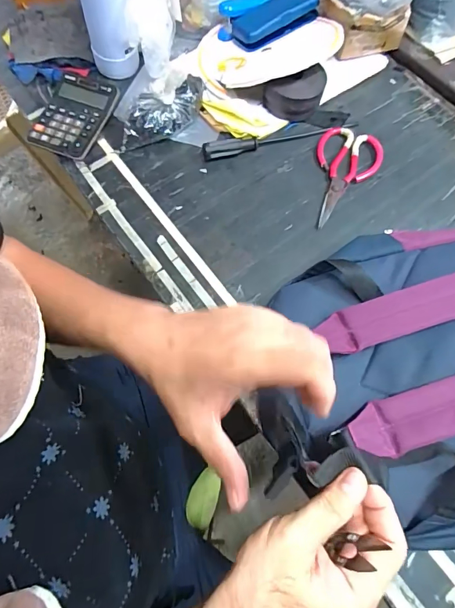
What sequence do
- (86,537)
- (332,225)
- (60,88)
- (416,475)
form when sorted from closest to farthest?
1. (86,537)
2. (416,475)
3. (332,225)
4. (60,88)

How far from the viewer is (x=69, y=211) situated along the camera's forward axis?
145.5cm

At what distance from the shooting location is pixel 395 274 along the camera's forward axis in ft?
1.626

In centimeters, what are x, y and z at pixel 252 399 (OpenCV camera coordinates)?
(3.2, 11.9, 47.7)

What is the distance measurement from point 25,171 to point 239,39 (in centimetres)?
126.5

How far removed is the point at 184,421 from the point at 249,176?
439 mm

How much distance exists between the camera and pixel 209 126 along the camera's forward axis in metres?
0.630

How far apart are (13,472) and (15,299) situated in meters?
0.118

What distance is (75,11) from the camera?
68.4 centimetres

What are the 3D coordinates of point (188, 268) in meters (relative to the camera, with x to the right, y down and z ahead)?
(-0.056, -0.051, 0.544)

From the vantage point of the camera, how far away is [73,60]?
652 mm

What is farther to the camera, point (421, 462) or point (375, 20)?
point (375, 20)

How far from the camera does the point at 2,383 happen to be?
20.7 centimetres

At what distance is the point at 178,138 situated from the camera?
62.4 centimetres

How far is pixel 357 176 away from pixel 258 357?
0.455 meters

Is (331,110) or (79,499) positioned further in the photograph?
(331,110)

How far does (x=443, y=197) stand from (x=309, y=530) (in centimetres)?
54.4

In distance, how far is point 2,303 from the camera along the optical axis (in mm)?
236

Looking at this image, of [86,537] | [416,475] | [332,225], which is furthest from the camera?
[332,225]

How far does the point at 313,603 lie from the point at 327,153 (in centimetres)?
57.4

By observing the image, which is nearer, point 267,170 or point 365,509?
point 365,509

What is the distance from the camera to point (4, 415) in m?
0.209

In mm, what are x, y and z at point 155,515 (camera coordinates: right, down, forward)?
(-70, 205, 370)
